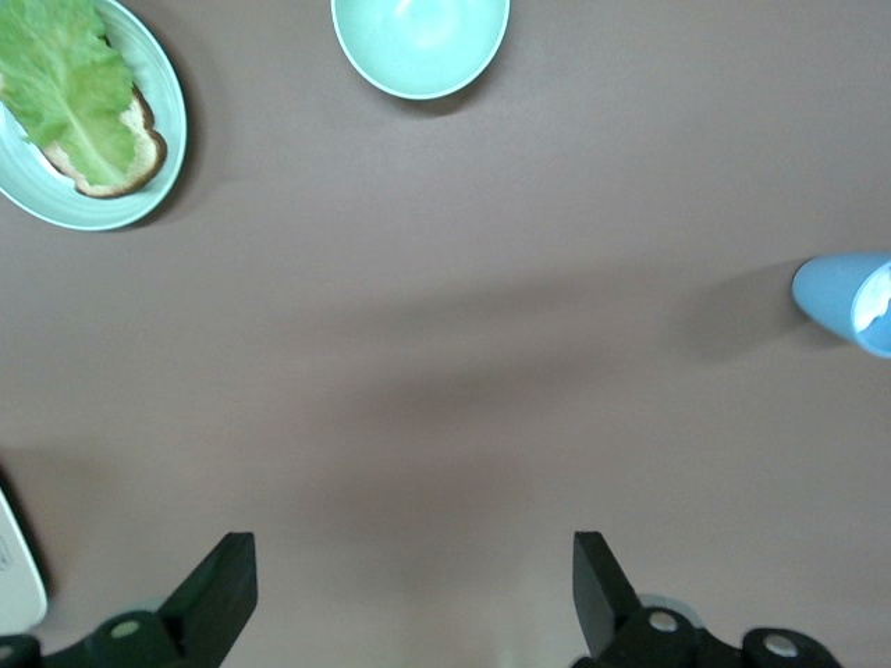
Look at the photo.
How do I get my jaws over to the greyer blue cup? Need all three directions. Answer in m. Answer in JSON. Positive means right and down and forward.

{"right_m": 0.317, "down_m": -0.074, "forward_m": 0.253}

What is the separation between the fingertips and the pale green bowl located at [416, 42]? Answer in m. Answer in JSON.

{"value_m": 0.424}

